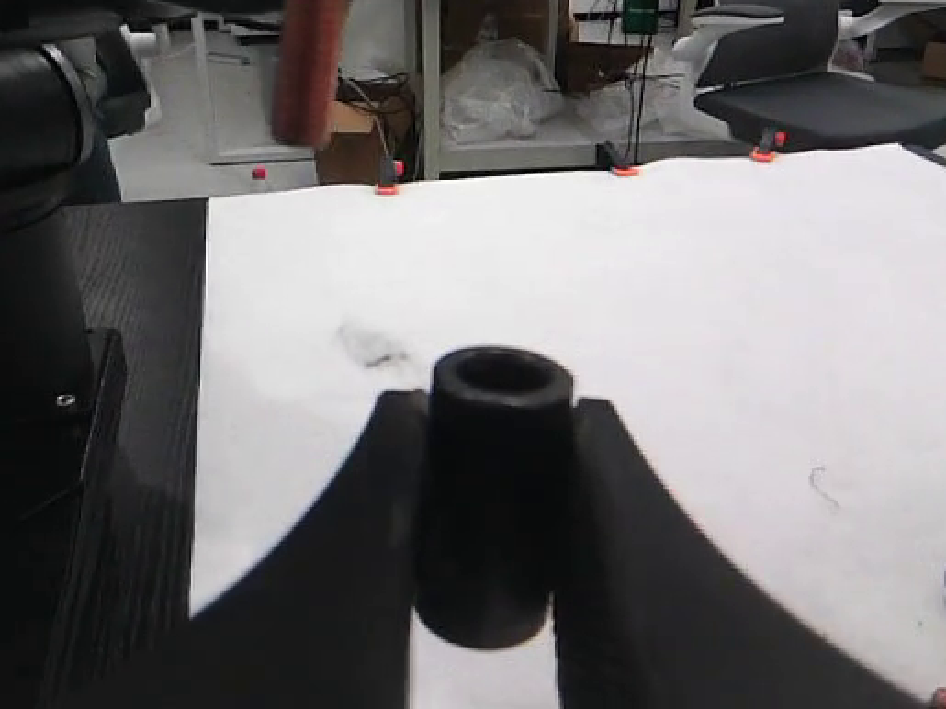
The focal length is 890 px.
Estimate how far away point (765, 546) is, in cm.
34.6
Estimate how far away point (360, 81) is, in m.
2.549
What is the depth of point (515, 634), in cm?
11.5
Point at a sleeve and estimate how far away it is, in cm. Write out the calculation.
Position in the image: (495, 498)
Opposite edges: (480, 649), (511, 348)
Span in the image = sqrt((511 - 480)^2 + (649 - 348)^2) = 303 px
Actual span: about 3.8 cm
Depth = focal length * actual span / span in the image = 890 * 3.8 / 303 = 11.2 cm
